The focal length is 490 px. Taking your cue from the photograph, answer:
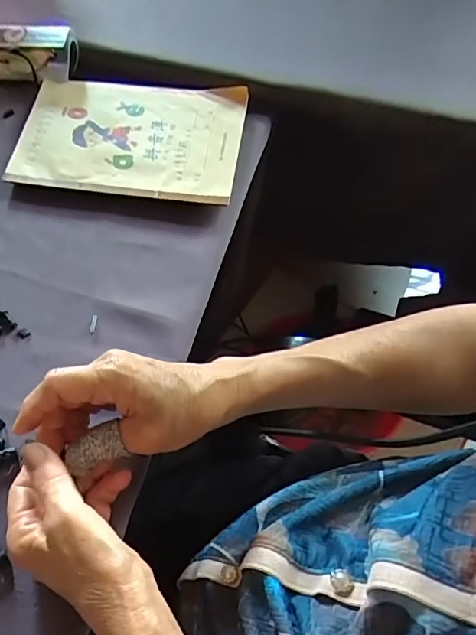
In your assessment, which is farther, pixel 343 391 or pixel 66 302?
pixel 66 302

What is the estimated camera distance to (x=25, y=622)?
0.854 feet

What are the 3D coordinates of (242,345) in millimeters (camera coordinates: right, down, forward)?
(-3, 53, 805)

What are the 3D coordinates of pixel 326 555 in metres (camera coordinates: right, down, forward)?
(0.050, 0.144, 0.291)

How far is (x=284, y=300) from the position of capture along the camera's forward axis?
89.1 centimetres

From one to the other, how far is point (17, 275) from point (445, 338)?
0.330 meters

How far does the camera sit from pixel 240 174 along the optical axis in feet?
1.598

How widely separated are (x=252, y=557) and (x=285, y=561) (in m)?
0.018

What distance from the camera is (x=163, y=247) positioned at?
44.6 centimetres

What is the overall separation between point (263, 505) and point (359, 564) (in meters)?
0.080

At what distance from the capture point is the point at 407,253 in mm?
746

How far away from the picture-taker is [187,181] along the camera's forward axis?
47.4cm

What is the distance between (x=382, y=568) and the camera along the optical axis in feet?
0.785

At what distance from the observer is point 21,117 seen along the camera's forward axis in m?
0.512

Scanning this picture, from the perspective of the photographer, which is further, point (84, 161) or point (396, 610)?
point (84, 161)

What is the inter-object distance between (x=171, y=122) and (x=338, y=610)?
1.457 ft

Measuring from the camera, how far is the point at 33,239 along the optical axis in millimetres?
434

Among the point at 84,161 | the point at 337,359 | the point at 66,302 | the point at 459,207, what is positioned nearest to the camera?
the point at 337,359

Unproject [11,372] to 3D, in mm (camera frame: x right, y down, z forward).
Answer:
(-177, 43, 353)

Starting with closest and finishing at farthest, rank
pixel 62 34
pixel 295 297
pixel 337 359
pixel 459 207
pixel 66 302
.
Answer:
pixel 337 359 < pixel 66 302 < pixel 62 34 < pixel 459 207 < pixel 295 297

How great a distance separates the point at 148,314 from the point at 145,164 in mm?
160

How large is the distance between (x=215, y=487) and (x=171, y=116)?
0.359 m

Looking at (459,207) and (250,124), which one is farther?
(459,207)
